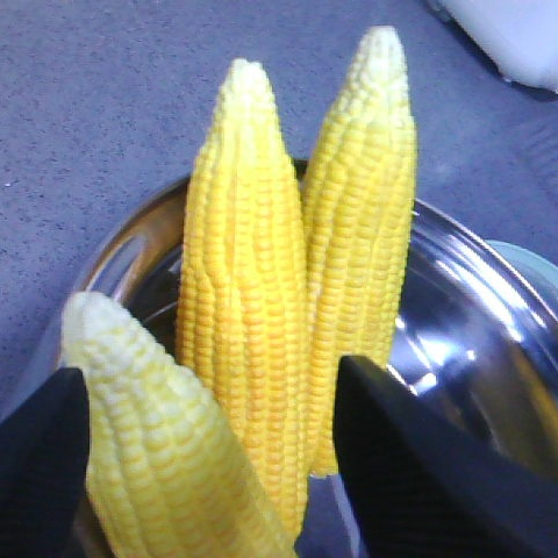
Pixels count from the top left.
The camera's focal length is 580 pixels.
<question>Give the distance from the end effector fingertips to the corn seen at x=173, y=487.</question>
<answer>4.2 centimetres</answer>
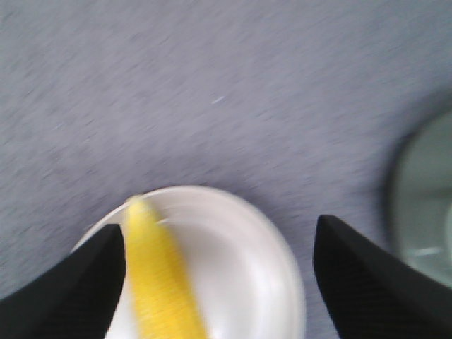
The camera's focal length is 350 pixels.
<question>Give the distance from the end effector fingertips to the corn seen at x=167, y=313.</question>
<answer>18.1 centimetres</answer>
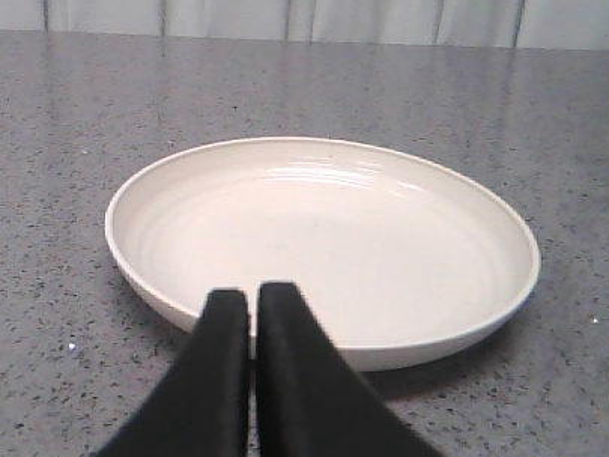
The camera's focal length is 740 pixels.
<question>Give the distance from the end effector fingertips to the cream plate seen at x=406, y=257.</question>
<answer>26.0 centimetres</answer>
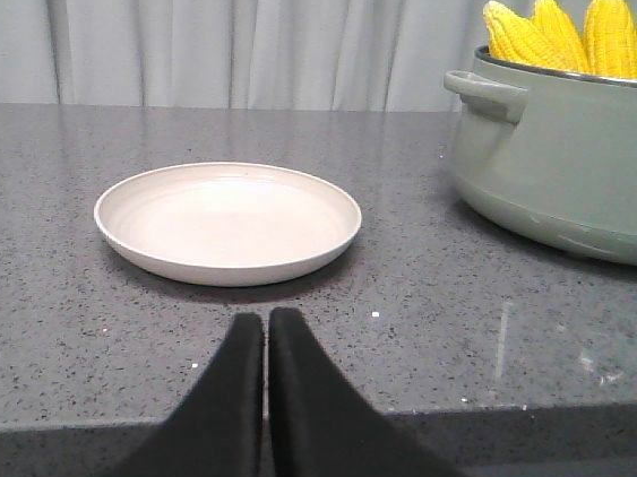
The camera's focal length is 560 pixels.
<question>Give the distance from the end effector fingertips to the pot seen at x=542, y=162.</question>
<answer>34.8 centimetres</answer>
